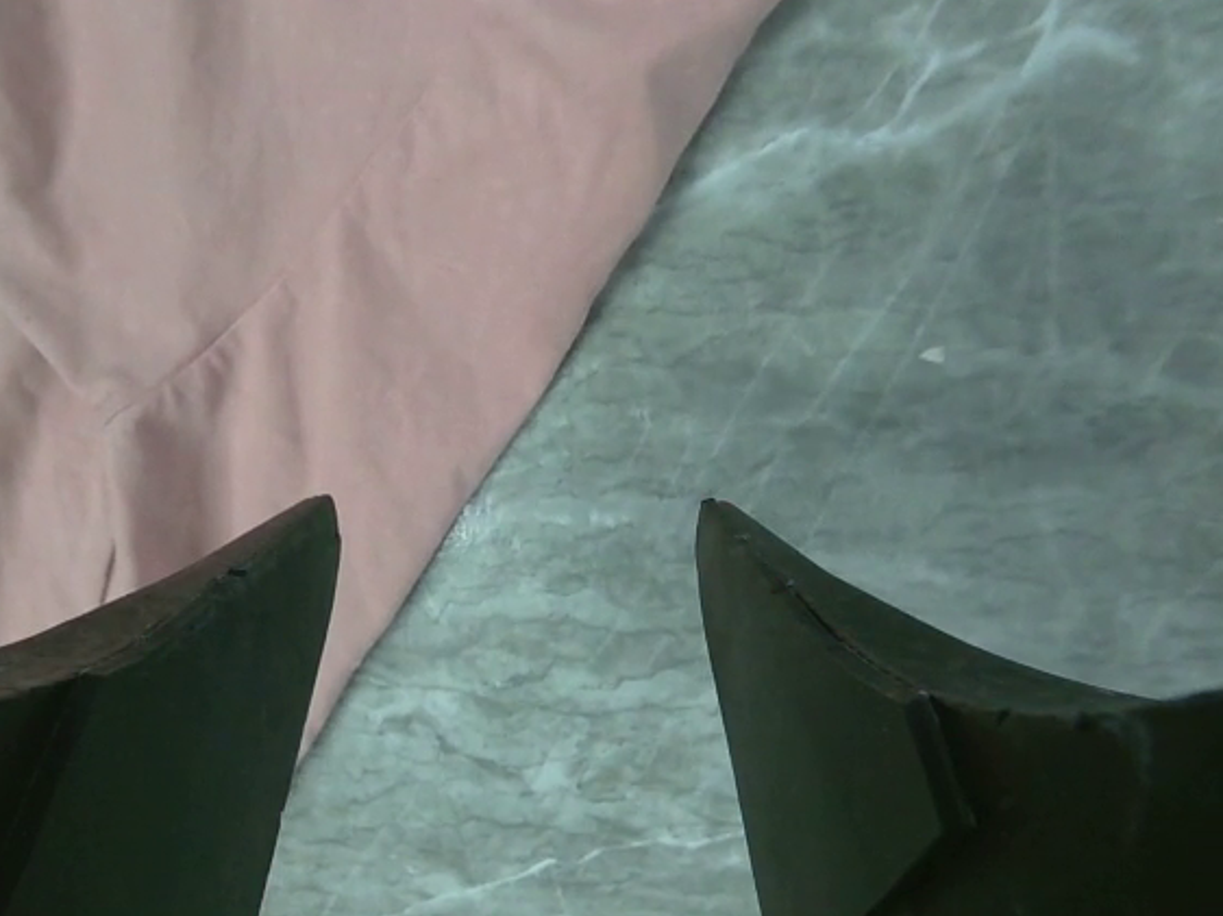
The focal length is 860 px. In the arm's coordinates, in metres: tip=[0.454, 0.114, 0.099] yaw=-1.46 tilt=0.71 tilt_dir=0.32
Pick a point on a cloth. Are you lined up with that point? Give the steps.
Cloth: at (244, 203)
Where the gripper would land if it went straight down: (581, 427)
Gap right in the image ≈ -0.091 m
Gap up in the image ≈ 0.059 m
Image right, in the arm's axes = (cos(yaw), sin(yaw)) = (cos(-1.46), sin(-1.46)) = (0.111, -0.994)
Image up, in the arm's axes = (-sin(yaw), cos(yaw)) = (0.994, 0.111)
Move = gap right × image right + gap up × image up = -0.091 × (0.111, -0.994) + 0.059 × (0.994, 0.111) = (0.049, 0.097) m
Goal = tip + move = (0.454, 0.114) + (0.049, 0.097) = (0.503, 0.211) m
Distance to move = √(0.049² + 0.097²) = 0.109 m
Lined up (within 0.02 m)? 0.109 ≥ 0.02, so no
